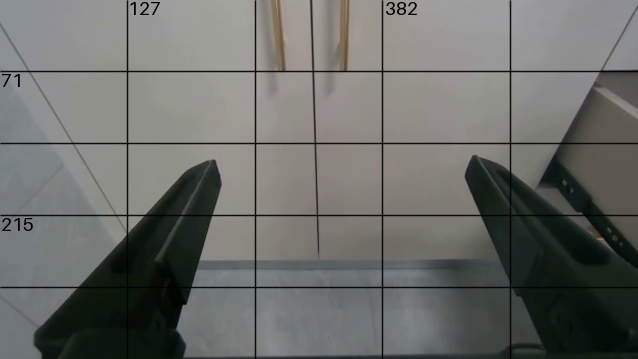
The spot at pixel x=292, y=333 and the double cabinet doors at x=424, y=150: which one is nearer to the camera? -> the double cabinet doors at x=424, y=150
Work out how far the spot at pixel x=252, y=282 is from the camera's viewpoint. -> 87.3 cm
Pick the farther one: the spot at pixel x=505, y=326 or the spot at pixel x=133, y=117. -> the spot at pixel x=505, y=326
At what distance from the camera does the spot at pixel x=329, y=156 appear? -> 56.3 cm
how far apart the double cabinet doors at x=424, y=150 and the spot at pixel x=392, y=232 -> 22.4 cm
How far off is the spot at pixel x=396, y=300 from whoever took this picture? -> 82.7 cm
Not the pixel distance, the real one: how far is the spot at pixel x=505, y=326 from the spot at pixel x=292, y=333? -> 49.8 cm
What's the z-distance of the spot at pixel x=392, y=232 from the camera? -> 71.0 cm
